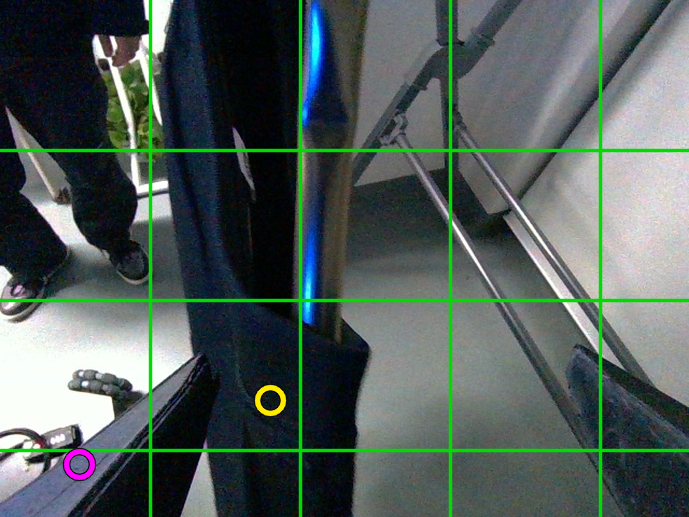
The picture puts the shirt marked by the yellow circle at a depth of 91 millimeters.
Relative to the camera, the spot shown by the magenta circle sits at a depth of 66 millimeters.
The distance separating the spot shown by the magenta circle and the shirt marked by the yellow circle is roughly 36 millimeters.
